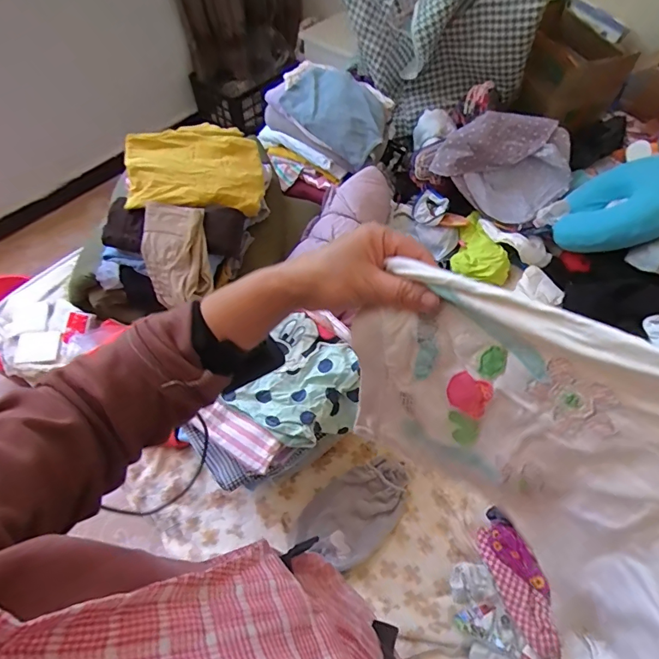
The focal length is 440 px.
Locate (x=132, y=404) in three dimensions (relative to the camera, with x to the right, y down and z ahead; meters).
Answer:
(-0.160, 0.061, 0.355)

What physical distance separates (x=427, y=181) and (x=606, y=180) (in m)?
0.450

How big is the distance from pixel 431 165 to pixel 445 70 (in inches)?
13.60

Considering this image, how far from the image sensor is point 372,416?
0.472 m

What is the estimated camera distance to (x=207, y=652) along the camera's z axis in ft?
0.763

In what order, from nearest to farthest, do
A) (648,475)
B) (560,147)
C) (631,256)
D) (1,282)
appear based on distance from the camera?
(648,475)
(631,256)
(560,147)
(1,282)

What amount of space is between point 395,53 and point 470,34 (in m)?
0.225

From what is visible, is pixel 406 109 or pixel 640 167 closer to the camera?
pixel 640 167

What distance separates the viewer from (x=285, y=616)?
0.278m

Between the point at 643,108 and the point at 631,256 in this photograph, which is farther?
the point at 643,108

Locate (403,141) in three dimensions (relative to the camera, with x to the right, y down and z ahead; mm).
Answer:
(228, -582, 1346)

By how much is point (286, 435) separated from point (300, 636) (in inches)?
17.06

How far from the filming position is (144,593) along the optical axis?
0.766ft

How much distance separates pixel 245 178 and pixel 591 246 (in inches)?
32.08

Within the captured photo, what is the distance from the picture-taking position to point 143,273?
2.898ft

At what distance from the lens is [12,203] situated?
5.134 ft

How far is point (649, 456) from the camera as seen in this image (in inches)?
10.83

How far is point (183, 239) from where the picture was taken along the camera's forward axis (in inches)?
32.60

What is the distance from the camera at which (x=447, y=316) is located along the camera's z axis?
1.137ft

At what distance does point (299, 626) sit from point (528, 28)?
1.333m

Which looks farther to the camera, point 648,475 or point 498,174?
point 498,174

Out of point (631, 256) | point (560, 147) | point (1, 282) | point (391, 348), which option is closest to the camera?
point (391, 348)

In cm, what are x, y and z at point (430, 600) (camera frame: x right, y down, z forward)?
(17.3, 46.4, 74.7)
